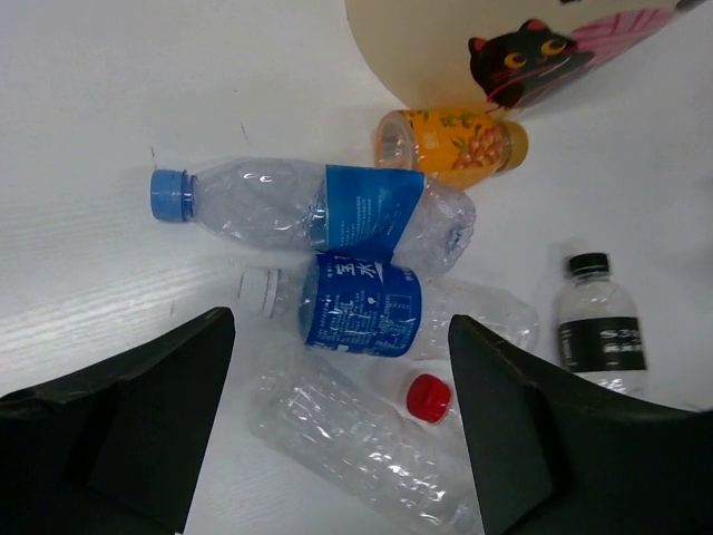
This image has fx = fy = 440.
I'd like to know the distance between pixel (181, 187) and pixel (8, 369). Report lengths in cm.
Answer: 15.0cm.
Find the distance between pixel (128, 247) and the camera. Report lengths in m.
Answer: 0.286m.
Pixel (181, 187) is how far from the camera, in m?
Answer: 0.271m.
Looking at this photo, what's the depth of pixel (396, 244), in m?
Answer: 0.300m.
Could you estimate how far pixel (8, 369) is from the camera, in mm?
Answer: 260mm.
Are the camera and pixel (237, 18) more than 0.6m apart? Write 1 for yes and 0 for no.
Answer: 0
